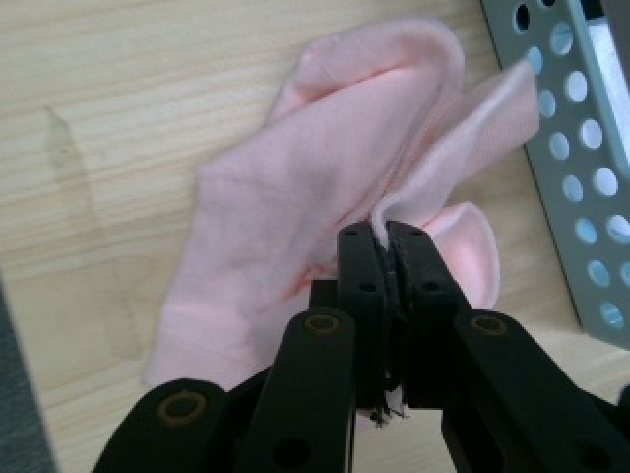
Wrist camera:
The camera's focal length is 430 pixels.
Operator: how far away is the pink cloth located at column 319, row 227 from the camera in this shot
In millimetres, please.
Robot: 147 mm
Operator: Could you tell me how far apart the surface at column 162, row 361 and the surface at column 87, row 87 really are in millimetres?
Robot: 98 mm
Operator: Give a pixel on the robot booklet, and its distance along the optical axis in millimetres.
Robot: not in view
Operator: Estimate, in the real 3D scene, the distance from the surface at column 560, row 276 to the surface at column 522, row 166. In millimetres, please.
Robot: 46 mm
